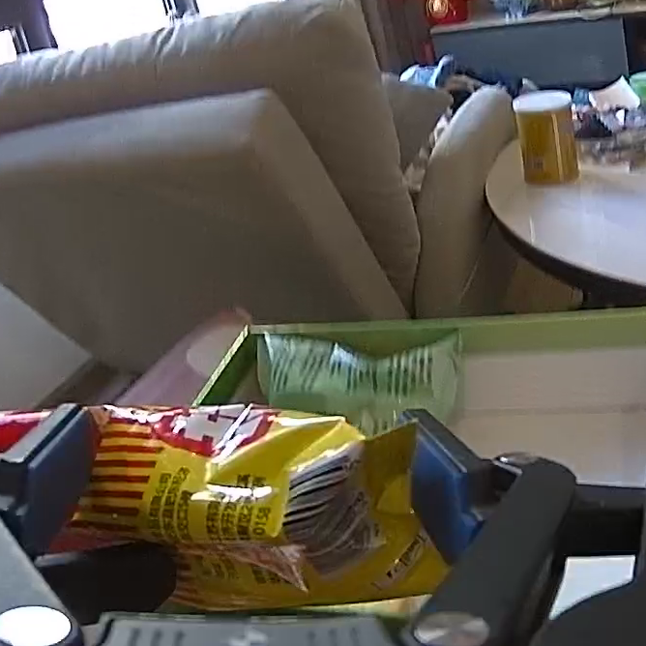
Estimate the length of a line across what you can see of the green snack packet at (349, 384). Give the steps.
Actual size ≈ 11.6 cm
Edge pixels: (260, 385), (458, 384)
Apparent size = √((458 − 260)² + (385 − 384)²) = 198 px
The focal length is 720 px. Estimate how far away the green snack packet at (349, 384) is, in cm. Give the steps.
Distance = focal length × actual size / apparent size = 720 × 11.6 / 198 = 42.2 cm
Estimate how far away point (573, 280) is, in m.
0.743
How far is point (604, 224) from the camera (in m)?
0.796
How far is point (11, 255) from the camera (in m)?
0.882
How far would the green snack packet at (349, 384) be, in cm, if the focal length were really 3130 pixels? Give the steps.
Distance = focal length × actual size / apparent size = 3130 × 11.6 / 198 = 183.4 cm
